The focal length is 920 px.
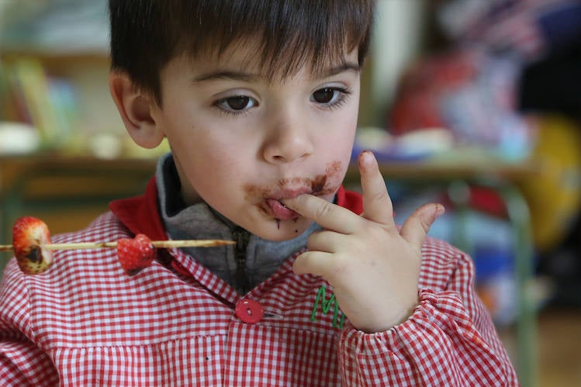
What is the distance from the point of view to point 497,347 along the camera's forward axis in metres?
0.94

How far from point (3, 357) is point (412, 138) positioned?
5.31 feet

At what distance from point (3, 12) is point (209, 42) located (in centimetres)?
335

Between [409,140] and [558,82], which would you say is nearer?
[409,140]

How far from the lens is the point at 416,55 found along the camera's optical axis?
13.5 feet

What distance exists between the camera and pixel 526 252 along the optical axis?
2109 millimetres

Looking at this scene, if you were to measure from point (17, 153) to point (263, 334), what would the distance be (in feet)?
4.72

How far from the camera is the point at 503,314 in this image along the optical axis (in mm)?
3339

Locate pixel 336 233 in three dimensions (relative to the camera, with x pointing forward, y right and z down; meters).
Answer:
(0.82, 0.04, 0.04)

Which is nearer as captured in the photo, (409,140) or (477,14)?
(409,140)

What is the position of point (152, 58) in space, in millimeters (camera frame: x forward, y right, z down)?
(898, -135, -132)

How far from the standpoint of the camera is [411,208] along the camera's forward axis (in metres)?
3.49

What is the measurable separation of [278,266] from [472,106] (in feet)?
8.87

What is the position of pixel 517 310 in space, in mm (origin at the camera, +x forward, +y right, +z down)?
(2175, 535, 276)

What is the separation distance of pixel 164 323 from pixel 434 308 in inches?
10.7

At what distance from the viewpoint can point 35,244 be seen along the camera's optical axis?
0.84m

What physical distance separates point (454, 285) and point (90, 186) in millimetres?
3376

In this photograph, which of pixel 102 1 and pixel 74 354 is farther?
pixel 102 1

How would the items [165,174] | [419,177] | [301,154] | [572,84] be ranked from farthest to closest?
[572,84] → [419,177] → [165,174] → [301,154]

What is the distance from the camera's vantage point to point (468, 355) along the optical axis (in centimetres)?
86

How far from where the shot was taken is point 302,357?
910 mm

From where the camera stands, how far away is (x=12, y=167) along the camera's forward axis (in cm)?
391

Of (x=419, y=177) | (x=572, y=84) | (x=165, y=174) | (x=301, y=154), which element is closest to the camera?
(x=301, y=154)
